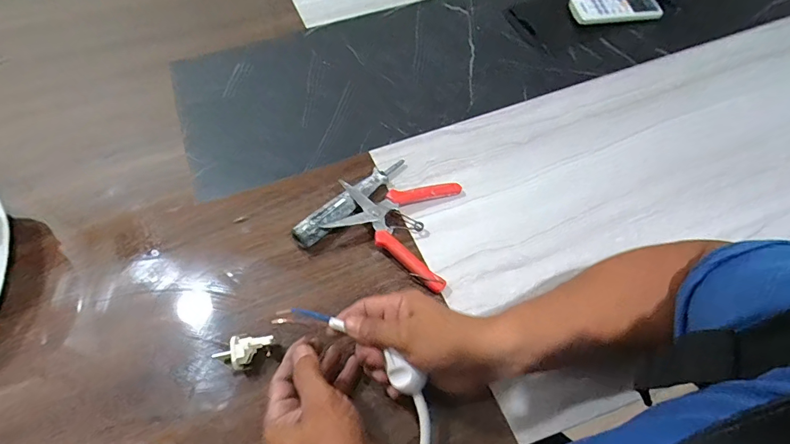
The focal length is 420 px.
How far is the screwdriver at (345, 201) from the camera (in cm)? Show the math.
Opposite edges: (295, 240), (404, 160)
True span across the view ≈ 16.3 cm
Span in the image = √((404 - 295)² + (240 - 160)²) = 135 px
Distance = focal length × true span / span in the image = 420 × 16.3 / 135 = 50.7 cm
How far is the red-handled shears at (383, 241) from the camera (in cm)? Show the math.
Opposite edges: (339, 180), (440, 293)
True span across the view ≈ 17.5 cm
Span in the image = √((440 - 339)² + (293 - 180)²) = 152 px
Distance = focal length × true span / span in the image = 420 × 17.5 / 152 = 48.4 cm
